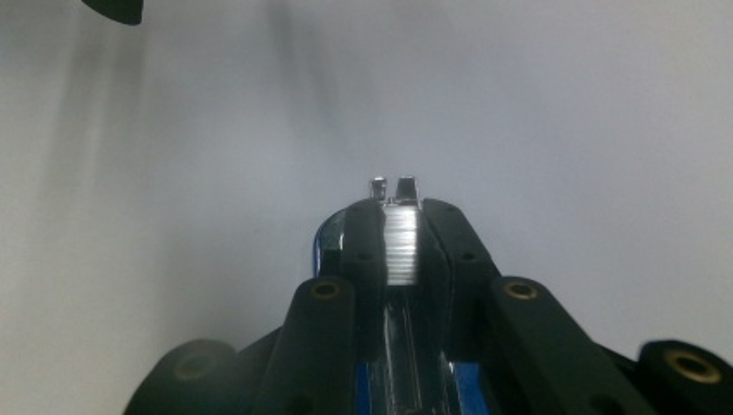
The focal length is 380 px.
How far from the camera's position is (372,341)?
0.248ft

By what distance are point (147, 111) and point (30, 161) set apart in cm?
5.5

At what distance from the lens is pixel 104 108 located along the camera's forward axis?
188 millimetres

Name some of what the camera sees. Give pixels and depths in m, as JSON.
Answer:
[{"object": "staple strip", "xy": [400, 242], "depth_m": 0.094}]

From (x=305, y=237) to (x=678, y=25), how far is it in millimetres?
245

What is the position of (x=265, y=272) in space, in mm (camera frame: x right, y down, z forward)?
(-39, 25, 146)

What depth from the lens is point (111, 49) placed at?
209 millimetres

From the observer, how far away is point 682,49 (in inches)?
8.10

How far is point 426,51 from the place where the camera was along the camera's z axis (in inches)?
8.14

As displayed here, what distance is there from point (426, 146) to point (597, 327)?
0.099 m

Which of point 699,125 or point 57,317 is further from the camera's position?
point 699,125

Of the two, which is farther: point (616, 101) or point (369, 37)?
point (369, 37)

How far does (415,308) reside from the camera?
0.090 metres

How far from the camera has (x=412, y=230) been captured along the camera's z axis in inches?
3.74

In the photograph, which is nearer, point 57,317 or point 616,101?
point 57,317

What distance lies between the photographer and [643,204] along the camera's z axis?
6.26 inches

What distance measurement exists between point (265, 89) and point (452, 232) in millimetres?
146

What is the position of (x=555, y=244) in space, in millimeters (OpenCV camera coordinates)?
(76, 15, 151)
